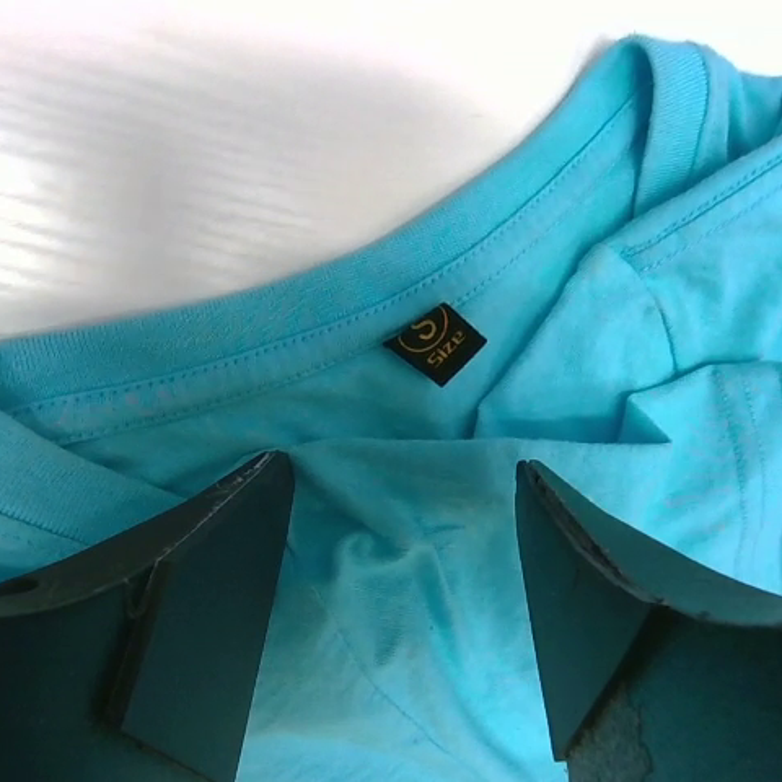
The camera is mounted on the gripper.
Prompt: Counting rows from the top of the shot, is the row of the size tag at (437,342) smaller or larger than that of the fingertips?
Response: The row number is smaller for the size tag at (437,342).

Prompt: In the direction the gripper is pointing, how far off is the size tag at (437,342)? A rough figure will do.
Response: Roughly 26mm ahead of the tips.

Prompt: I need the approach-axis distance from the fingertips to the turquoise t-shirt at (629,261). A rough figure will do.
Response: Roughly 53mm ahead of the tips.

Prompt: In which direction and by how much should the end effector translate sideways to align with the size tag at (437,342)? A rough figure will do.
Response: Roughly 8mm to the right.

